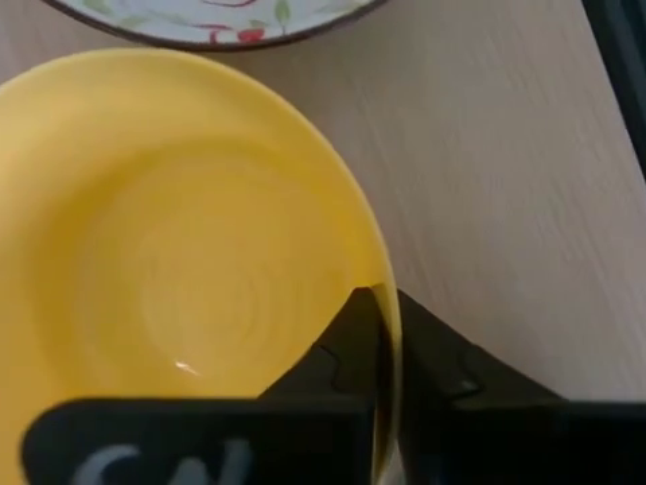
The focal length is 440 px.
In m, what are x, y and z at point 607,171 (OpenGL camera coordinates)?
(0.099, 0.025, -0.149)

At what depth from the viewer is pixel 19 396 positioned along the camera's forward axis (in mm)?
119

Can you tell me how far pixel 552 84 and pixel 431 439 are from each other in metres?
0.134

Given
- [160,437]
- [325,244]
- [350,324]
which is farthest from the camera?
[325,244]

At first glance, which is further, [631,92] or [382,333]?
[631,92]

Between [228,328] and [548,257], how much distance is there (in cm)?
11.0

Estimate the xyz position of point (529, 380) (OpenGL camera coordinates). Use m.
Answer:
(0.029, -0.020, -0.061)

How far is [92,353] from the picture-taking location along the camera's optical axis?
13.5 centimetres

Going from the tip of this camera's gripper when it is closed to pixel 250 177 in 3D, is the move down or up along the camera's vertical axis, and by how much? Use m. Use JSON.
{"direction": "up", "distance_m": 0.038}

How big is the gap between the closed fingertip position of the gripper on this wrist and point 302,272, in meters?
0.033

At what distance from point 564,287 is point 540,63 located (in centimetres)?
7.7

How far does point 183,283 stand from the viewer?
5.42 inches

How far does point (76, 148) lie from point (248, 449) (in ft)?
0.352

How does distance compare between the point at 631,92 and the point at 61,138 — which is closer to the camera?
the point at 61,138

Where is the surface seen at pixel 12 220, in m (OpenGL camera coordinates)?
(-0.083, 0.006, -0.116)

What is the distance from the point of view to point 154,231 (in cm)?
13.6

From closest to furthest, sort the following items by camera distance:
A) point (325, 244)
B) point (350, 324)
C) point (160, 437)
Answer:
point (160, 437) < point (350, 324) < point (325, 244)

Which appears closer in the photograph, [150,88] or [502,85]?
[150,88]

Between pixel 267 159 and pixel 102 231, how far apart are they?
2.21 inches

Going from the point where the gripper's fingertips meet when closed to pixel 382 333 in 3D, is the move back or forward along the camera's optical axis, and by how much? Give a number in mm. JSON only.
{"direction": "back", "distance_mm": 25}

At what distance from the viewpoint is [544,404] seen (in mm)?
36

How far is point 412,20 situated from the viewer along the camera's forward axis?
14.4cm

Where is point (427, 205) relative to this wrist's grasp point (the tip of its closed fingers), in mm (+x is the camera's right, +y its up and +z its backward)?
(22, 30, -34)

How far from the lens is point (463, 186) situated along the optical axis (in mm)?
144

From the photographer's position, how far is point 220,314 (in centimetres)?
13.8

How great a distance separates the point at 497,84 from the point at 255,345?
0.118m

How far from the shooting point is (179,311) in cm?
13.9
